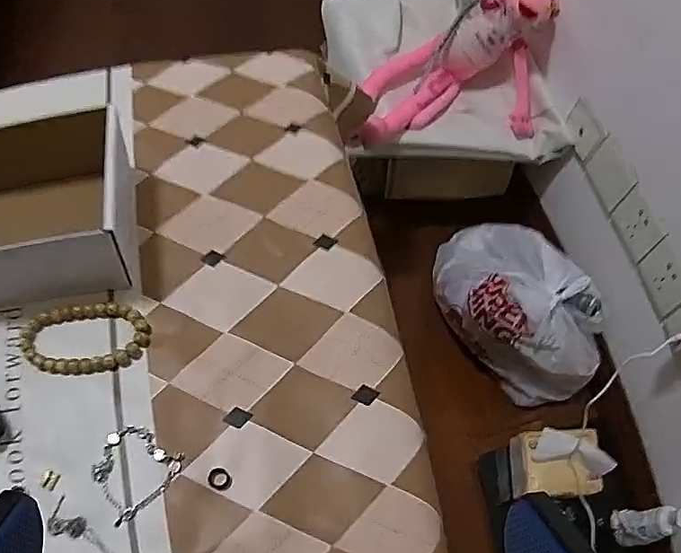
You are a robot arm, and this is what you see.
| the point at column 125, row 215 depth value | 361 millimeters |
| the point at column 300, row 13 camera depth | 1332 millimeters |
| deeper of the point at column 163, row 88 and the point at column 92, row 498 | The point at column 163, row 88 |
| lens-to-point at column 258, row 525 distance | 307 millimeters |
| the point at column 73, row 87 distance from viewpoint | 479 millimeters |
